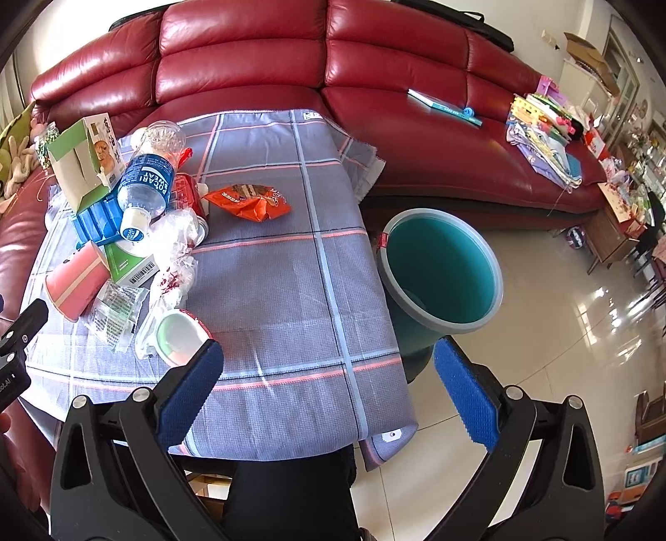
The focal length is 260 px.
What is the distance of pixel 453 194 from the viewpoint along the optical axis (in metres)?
0.685

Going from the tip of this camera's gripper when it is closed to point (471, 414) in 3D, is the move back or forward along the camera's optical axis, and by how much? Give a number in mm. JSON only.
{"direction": "back", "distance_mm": 60}

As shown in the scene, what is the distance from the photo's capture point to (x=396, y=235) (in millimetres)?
447

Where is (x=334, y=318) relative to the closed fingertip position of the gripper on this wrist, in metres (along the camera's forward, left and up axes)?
(0.129, -0.004, -0.014)

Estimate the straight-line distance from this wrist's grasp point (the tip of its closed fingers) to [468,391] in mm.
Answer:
74

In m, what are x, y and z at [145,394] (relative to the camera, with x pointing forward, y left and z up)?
(0.061, 0.061, -0.042)

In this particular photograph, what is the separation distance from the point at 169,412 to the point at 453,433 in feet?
2.738

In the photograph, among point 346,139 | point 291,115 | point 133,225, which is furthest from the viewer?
point 346,139

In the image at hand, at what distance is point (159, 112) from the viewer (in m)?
0.631

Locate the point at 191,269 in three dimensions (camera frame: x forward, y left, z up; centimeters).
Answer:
(22.1, 13.2, -0.1)

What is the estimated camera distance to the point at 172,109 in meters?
0.642

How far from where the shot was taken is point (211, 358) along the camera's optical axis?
96mm

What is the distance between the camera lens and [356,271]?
29.1 cm

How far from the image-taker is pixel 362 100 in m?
0.763

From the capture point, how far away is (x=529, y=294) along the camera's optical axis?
3.007ft

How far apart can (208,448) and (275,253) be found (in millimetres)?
225

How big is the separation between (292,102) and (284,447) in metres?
0.880

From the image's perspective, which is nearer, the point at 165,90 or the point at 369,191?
the point at 369,191

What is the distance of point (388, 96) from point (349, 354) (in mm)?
970

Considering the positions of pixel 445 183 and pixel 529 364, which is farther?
pixel 529 364

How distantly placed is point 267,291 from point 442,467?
29.67 inches

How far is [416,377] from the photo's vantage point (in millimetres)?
699

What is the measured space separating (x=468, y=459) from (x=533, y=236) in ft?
4.090

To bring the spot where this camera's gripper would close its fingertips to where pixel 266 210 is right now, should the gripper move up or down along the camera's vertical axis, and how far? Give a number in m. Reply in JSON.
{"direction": "up", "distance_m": 0.101}

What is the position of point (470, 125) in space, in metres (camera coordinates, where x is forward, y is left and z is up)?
(0.789, -0.567, 0.575)

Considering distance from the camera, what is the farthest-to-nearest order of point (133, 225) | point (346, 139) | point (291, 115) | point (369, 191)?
1. point (369, 191)
2. point (346, 139)
3. point (291, 115)
4. point (133, 225)

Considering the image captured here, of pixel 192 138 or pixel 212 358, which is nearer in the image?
pixel 212 358
